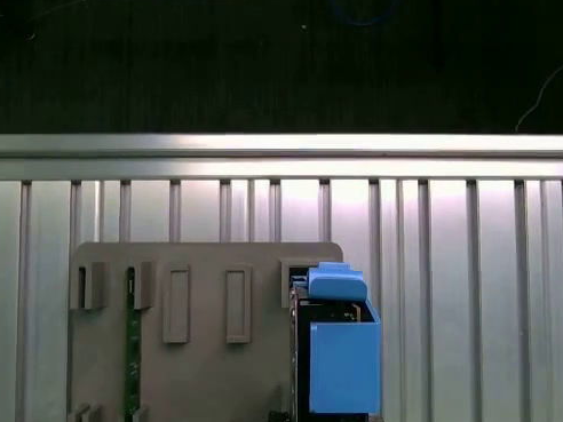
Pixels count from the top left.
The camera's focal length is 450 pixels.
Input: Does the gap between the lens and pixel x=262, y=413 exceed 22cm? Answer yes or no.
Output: yes
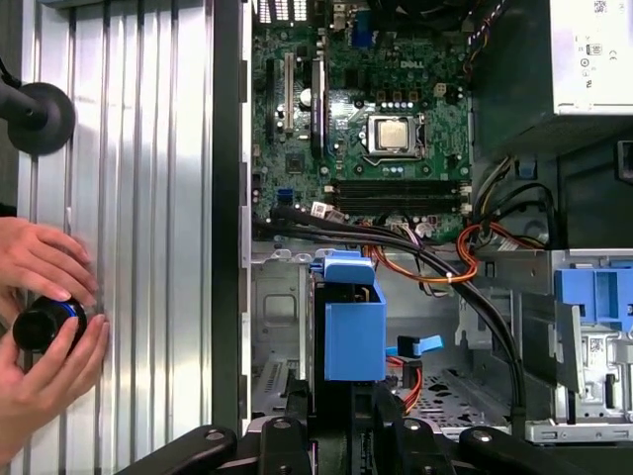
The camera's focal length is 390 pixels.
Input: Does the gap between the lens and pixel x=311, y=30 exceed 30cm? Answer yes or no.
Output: yes
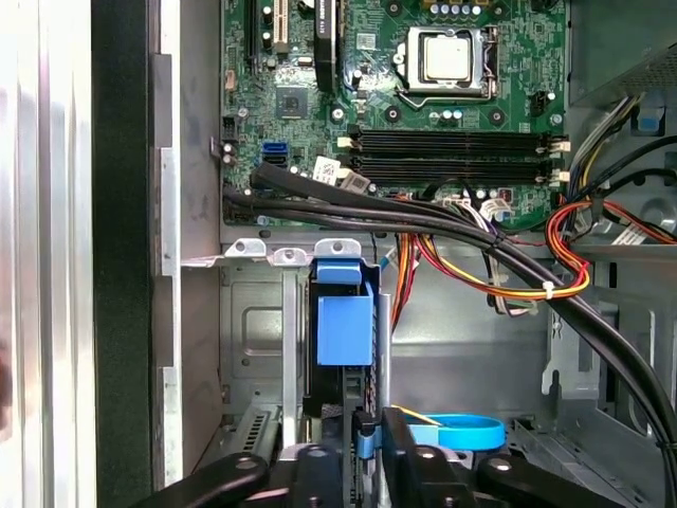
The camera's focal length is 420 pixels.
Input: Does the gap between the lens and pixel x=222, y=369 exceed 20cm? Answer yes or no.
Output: yes
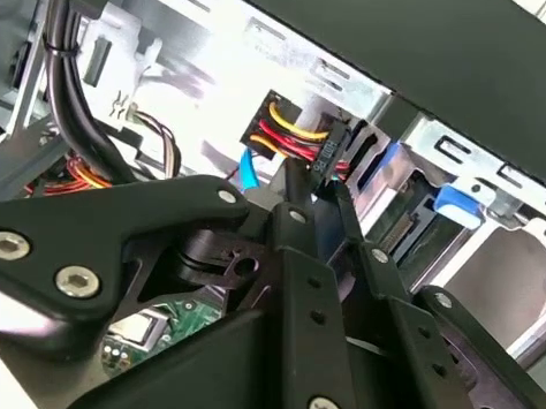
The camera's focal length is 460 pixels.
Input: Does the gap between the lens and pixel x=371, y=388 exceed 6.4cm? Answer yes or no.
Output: yes
